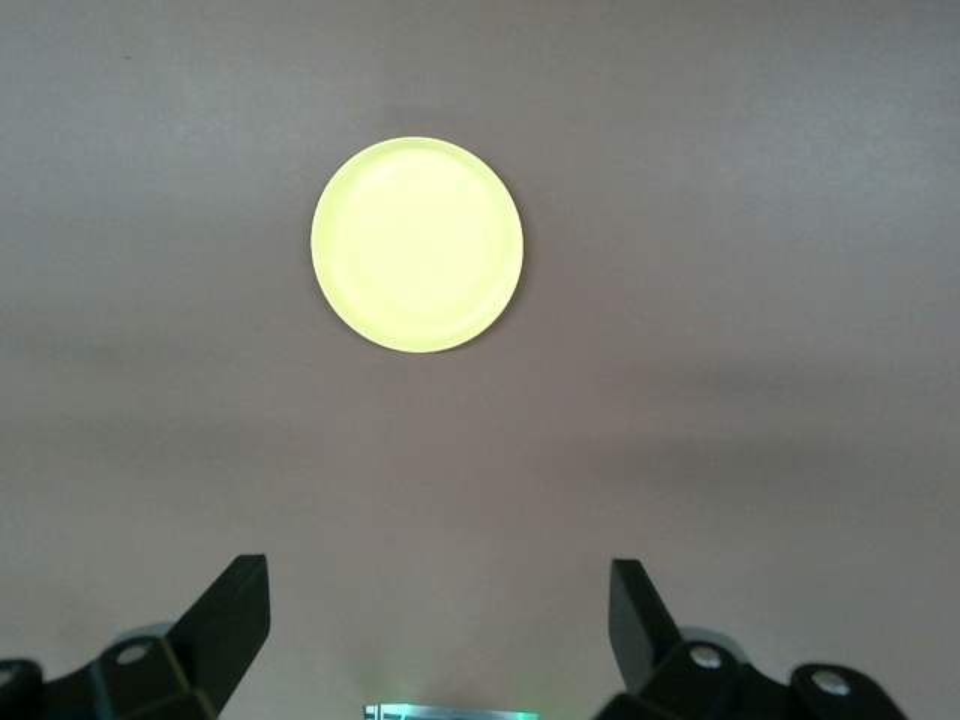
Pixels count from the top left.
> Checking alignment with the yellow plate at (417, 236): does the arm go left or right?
Easy: left.
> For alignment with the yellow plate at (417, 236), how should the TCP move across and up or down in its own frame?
Go 0.044m left and 0.129m up.
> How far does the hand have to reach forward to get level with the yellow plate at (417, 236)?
Something like 0.364m.
